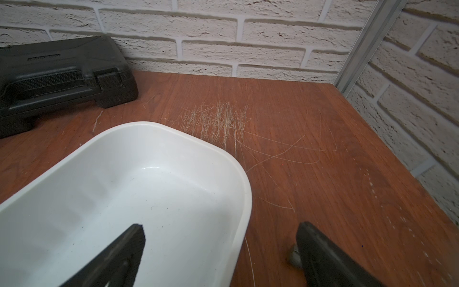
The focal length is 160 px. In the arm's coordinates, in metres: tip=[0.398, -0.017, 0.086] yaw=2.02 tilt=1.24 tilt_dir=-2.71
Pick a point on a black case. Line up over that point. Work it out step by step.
Black case: pixel (55, 75)
Going straight down, the gripper lands at: (217, 260)
Offset right in the image ≈ -0.262 m
Offset up in the image ≈ 0.211 m
Image right, in the arm's axes = (cos(yaw), sin(yaw)) = (cos(2.02), sin(2.02)) = (-0.434, 0.901)
Image up, in the arm's axes = (-sin(yaw), cos(yaw)) = (-0.901, -0.434)
Move = offset right * image right + offset up * image up = -0.262 * (-0.434, 0.901) + 0.211 * (-0.901, -0.434) = (-0.076, -0.328) m
Target = tip + move = (0.398, -0.017) + (-0.076, -0.328) = (0.322, -0.345) m
Distance to move = sqrt((-0.076)^2 + (-0.328)^2) = 0.337 m
Lined up before the move (within 0.02 m)? 0.337 >= 0.02, so no
